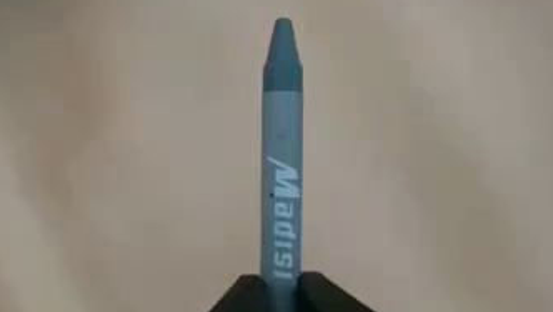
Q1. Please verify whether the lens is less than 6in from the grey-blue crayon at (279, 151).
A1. Yes.

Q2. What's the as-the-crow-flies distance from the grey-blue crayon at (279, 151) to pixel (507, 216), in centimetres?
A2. About 19.3cm.

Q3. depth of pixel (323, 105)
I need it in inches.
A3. About 10.4in.

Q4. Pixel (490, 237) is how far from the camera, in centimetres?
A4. About 26.1cm.

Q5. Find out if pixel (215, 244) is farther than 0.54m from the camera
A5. No.

